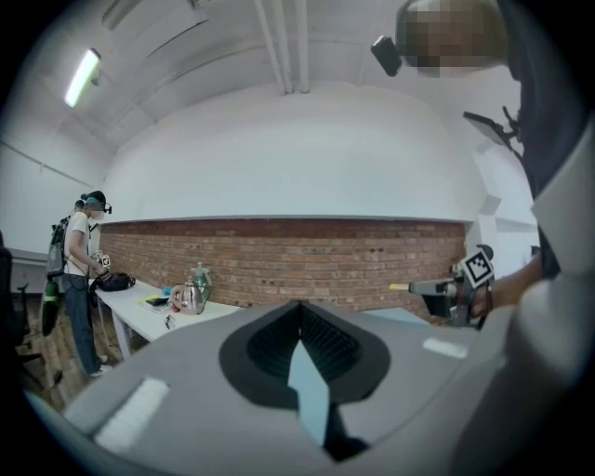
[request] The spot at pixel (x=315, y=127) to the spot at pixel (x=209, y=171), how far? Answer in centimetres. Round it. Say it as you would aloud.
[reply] Ninety-two centimetres
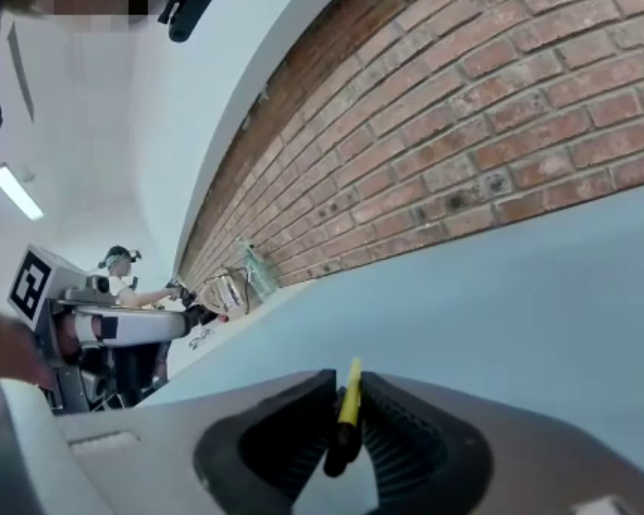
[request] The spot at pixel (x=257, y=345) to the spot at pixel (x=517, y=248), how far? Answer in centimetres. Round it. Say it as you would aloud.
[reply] Fifty-four centimetres
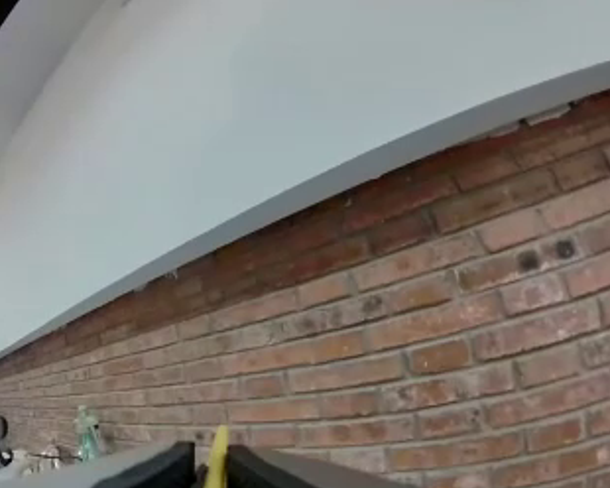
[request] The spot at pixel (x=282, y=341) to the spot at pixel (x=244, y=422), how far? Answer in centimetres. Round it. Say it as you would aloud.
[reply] Twenty-one centimetres
